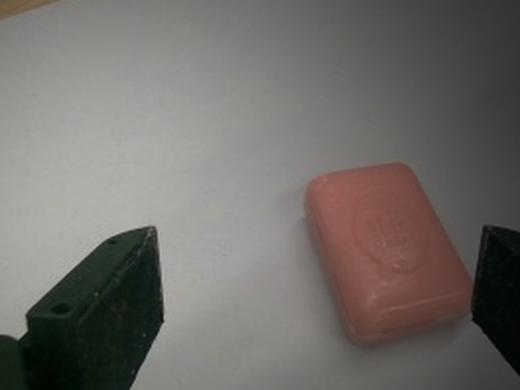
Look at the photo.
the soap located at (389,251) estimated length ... 7.7 cm.
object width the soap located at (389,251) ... 5.4 cm.
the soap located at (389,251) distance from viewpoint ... 17.6 cm.
